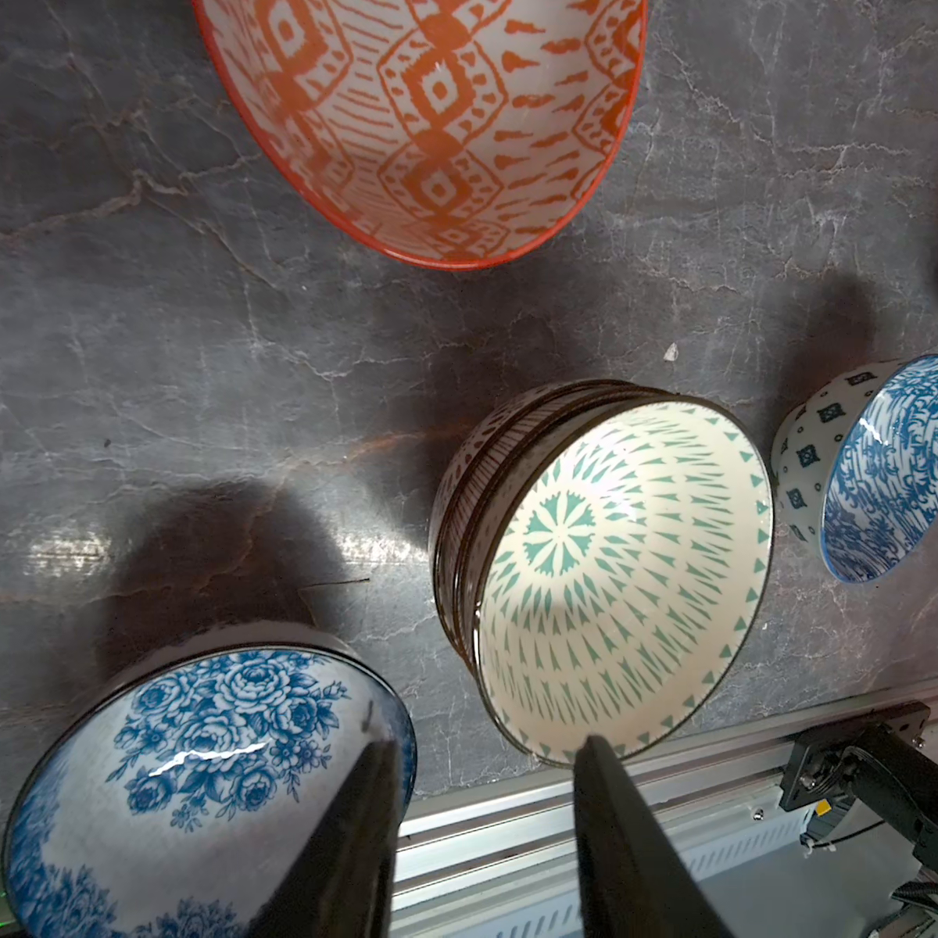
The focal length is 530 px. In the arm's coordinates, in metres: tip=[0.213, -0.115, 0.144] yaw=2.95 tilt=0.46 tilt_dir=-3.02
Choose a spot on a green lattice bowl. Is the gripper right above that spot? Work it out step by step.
Green lattice bowl: at (619, 552)
Going straight down, the gripper lands at: (341, 496)
Gap right in the picture ≈ 0.101 m
Gap up in the picture ≈ -0.024 m
Picture right, in the arm's axes = (cos(yaw), sin(yaw)) = (cos(2.95), sin(2.95)) = (-0.982, 0.190)
Picture up, in the arm's axes = (-sin(yaw), cos(yaw)) = (-0.190, -0.982)
Move = gap right · picture right + gap up · picture up = 0.101 · (-0.982, 0.190) + (-0.024) · (-0.190, -0.982) = (-0.095, 0.043) m
Target = tip + move = (0.213, -0.115) + (-0.095, 0.043) = (0.118, -0.072) m
Length of the move = √((-0.095)² + 0.043²) = 0.104 m
Lined up (within 0.02 m)? 0.104 ≥ 0.02, so no
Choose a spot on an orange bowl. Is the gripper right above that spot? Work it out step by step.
Orange bowl: at (437, 115)
Going straight down, the gripper lands at: (341, 496)
Gap right in the picture ≈ 0.041 m
Gap up in the picture ≈ 0.126 m
Picture right, in the arm's axes = (cos(yaw), sin(yaw)) = (cos(2.95), sin(2.95)) = (-0.982, 0.190)
Picture up, in the arm's axes = (-sin(yaw), cos(yaw)) = (-0.190, -0.982)
Move = gap right · picture right + gap up · picture up = 0.041 · (-0.982, 0.190) + 0.126 · (-0.190, -0.982) = (-0.064, -0.116) m
Target = tip + move = (0.213, -0.115) + (-0.064, -0.116) = (0.149, -0.231) m
Length of the move = √((-0.064)² + (-0.116)²) = 0.132 m
Lined up (within 0.02 m)? 0.132 ≥ 0.02, so no
